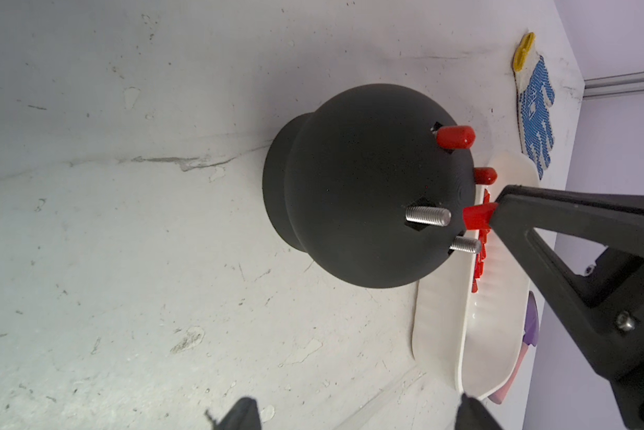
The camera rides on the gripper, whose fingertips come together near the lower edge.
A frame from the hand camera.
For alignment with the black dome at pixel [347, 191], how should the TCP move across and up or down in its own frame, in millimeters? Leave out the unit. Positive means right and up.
[-8, 22]
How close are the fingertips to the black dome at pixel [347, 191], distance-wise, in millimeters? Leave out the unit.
99
